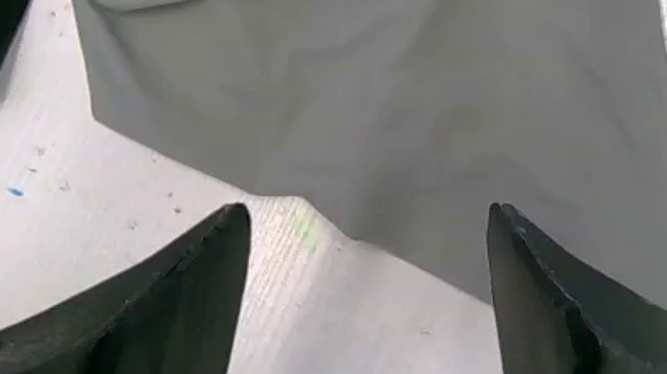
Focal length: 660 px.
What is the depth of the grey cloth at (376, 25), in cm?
25.0
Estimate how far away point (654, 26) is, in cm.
24.3
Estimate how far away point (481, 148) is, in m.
0.244
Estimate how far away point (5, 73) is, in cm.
25.2
